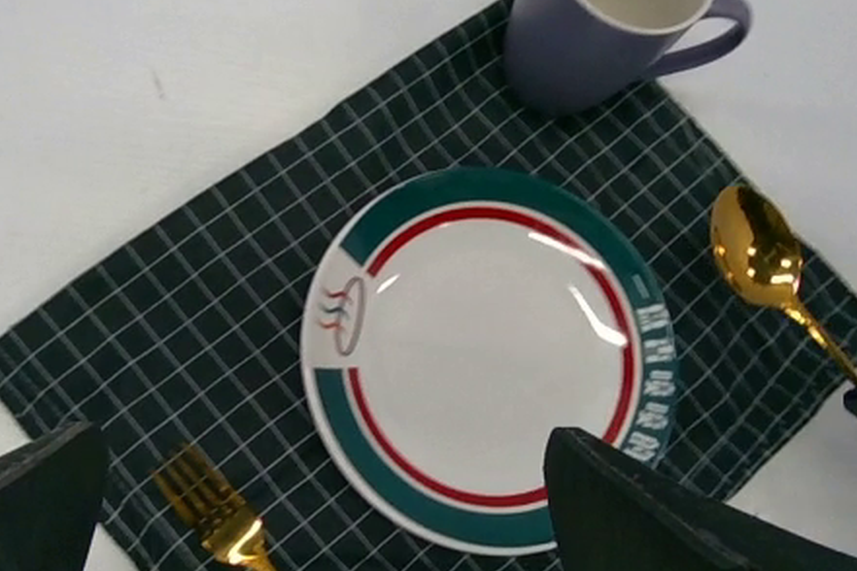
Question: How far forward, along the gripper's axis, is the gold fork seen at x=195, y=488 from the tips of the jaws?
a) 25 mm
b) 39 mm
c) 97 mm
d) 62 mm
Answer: c) 97 mm

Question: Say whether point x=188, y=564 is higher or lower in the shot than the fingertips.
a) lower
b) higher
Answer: a) lower

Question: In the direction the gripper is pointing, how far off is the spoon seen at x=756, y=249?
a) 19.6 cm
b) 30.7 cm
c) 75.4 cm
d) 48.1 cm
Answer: a) 19.6 cm

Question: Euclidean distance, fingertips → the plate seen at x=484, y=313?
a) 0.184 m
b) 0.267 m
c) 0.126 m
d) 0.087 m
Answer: b) 0.267 m

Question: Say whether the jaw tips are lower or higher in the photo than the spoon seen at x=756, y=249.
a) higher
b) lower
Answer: b) lower

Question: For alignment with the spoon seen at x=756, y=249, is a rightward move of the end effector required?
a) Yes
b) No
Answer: a) Yes

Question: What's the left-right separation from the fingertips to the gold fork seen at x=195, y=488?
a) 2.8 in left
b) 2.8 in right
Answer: a) 2.8 in left

